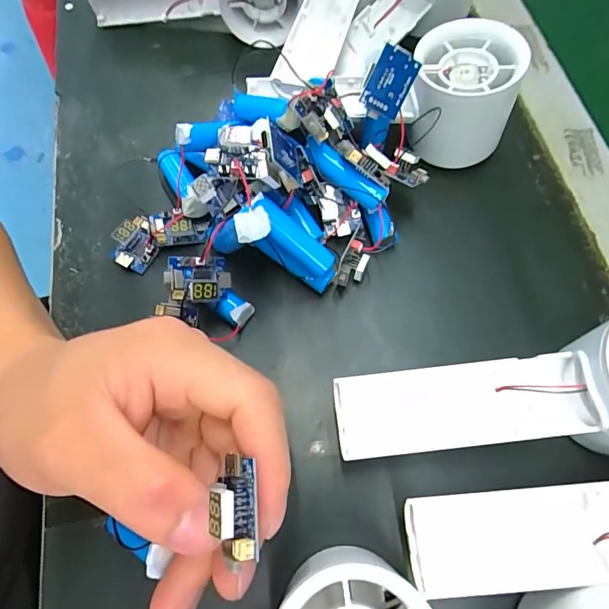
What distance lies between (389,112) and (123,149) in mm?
171

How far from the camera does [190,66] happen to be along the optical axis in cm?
32.0

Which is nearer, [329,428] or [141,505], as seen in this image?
[141,505]

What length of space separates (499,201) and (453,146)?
47 millimetres

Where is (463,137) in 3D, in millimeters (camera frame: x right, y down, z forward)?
(88, -92, 240)

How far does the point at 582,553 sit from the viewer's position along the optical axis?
0.165 m

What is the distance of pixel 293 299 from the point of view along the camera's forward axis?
23.4 cm

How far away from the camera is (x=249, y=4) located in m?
0.298

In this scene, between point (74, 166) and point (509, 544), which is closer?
point (509, 544)

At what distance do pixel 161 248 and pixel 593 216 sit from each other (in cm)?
25.1

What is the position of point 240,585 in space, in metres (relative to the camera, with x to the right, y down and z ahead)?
(-0.021, 0.091, 0.141)

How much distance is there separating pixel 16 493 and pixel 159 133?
251mm

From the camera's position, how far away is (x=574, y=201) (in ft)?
0.844

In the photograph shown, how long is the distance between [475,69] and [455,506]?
218 mm

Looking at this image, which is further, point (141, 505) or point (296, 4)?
point (296, 4)

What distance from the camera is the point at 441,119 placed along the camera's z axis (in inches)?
8.86

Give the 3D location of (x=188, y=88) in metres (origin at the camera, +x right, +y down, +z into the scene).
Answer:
(-0.084, -0.155, 0.313)

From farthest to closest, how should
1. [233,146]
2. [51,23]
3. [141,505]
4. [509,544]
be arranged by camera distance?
[51,23] > [233,146] > [509,544] > [141,505]

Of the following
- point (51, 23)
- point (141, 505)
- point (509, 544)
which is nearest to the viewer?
point (141, 505)

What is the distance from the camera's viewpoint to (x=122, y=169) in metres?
0.270

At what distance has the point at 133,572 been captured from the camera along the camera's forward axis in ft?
0.648

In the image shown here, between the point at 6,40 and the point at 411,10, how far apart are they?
1.779 metres

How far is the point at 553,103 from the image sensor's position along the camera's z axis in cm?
28.8
